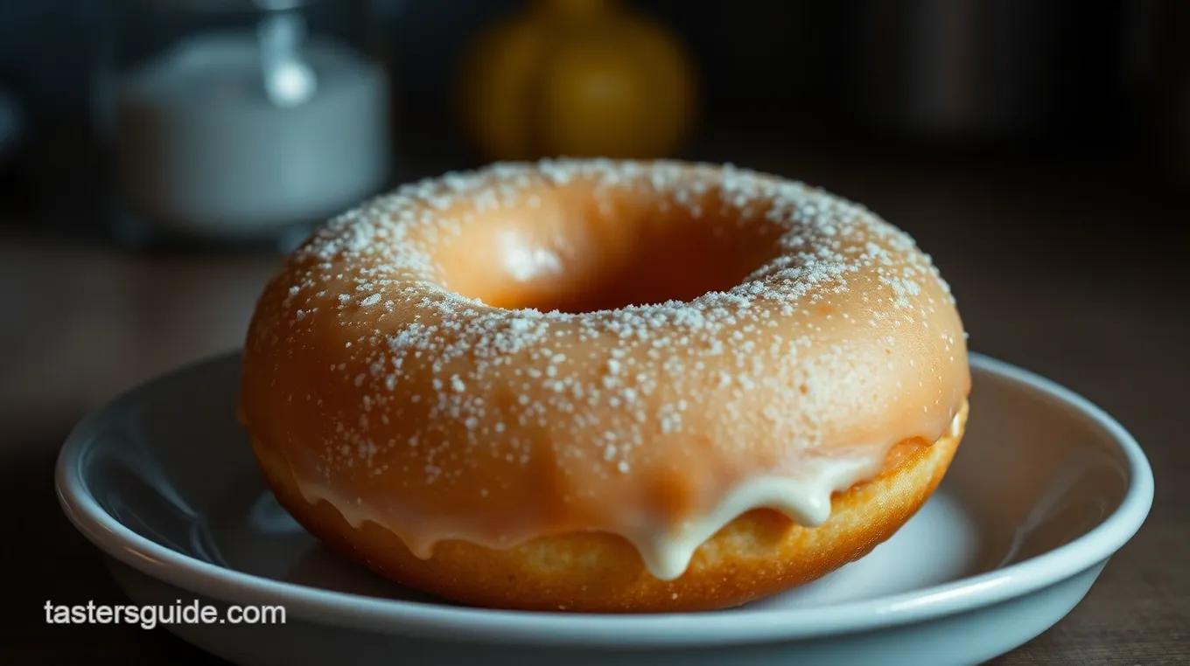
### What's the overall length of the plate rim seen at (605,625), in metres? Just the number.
0.132

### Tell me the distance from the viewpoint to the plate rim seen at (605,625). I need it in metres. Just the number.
0.244

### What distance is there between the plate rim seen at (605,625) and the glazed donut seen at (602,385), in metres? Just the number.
0.036

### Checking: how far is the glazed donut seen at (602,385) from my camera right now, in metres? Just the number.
0.265

